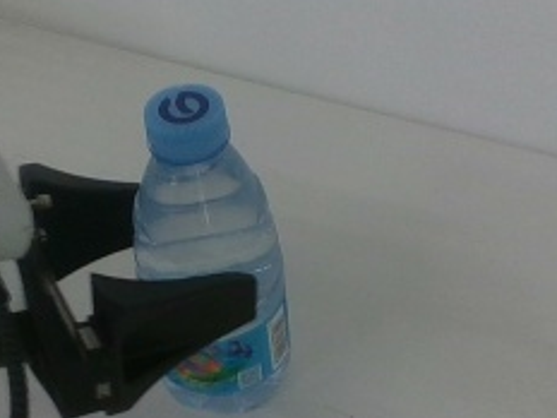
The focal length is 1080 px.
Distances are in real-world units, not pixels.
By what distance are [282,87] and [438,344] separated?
0.232m

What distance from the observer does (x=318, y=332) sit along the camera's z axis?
552 mm

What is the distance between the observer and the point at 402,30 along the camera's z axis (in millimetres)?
635

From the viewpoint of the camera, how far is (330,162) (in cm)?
64.8

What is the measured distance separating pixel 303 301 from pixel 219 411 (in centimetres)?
9.2

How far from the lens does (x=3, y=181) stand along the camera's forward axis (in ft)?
1.137

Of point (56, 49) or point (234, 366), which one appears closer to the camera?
point (234, 366)

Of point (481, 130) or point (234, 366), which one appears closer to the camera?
point (234, 366)

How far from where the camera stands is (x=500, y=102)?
63.6 cm

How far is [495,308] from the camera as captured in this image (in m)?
0.559

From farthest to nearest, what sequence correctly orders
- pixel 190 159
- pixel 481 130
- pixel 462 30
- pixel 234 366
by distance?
1. pixel 481 130
2. pixel 462 30
3. pixel 234 366
4. pixel 190 159

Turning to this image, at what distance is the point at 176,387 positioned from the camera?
0.495 meters

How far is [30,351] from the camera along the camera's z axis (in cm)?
37.8

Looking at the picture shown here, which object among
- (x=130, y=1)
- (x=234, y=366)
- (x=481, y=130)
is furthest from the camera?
(x=130, y=1)

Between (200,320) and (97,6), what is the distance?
39.1 centimetres

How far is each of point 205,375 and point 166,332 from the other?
0.089 meters

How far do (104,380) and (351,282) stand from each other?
0.735 feet

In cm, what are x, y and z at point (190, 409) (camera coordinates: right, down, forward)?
(-4.2, 9.6, 51.5)

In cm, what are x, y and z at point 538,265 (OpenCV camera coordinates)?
(13.6, 3.0, 58.0)

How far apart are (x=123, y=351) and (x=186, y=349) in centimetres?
2.6

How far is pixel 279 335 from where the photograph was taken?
0.480m

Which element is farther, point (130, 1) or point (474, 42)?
point (130, 1)

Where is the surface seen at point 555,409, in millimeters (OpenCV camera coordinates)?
(129, 94, 512)
